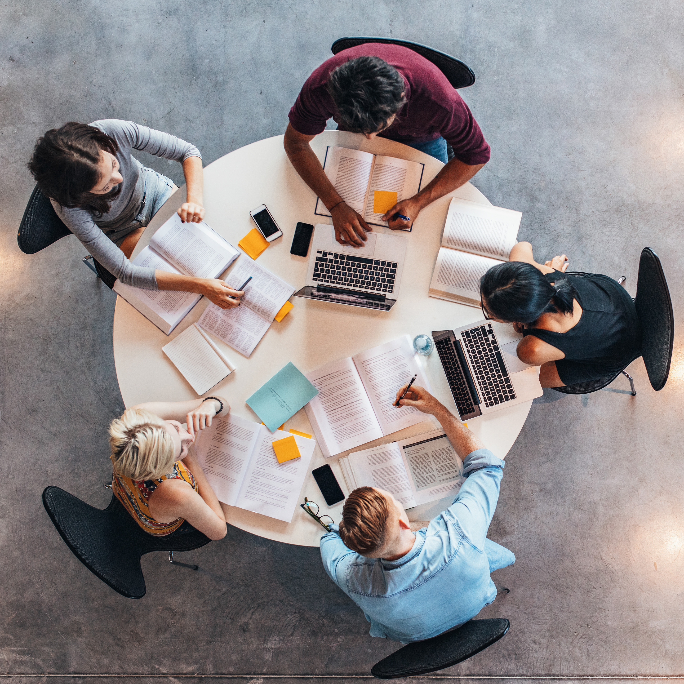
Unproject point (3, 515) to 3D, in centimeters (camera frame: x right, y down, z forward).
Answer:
(-197, 101, 265)

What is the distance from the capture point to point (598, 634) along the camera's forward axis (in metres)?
2.60

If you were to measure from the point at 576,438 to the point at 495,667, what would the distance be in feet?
4.53

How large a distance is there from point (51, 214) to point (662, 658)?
383 cm

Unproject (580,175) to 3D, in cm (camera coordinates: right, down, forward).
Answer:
(144, -100, 275)

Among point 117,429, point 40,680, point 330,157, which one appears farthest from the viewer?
point 40,680

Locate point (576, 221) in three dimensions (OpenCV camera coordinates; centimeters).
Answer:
(141, -72, 274)

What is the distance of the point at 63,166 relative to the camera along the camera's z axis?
1.58m

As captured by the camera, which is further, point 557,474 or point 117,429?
point 557,474

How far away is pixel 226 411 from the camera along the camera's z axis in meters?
1.83

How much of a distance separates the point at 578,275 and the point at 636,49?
1704 millimetres

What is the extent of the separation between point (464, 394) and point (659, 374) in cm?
71

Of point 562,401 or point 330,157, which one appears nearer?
point 330,157

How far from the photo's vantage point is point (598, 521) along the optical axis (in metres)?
2.65

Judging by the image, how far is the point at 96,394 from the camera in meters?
2.70

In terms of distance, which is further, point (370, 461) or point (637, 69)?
point (637, 69)

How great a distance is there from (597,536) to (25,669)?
335 cm

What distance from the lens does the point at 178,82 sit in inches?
109

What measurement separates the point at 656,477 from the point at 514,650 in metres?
1.29

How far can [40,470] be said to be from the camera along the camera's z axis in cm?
267

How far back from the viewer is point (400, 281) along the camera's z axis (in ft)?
6.17

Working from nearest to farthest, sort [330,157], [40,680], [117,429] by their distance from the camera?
[117,429], [330,157], [40,680]

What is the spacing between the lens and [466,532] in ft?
5.31
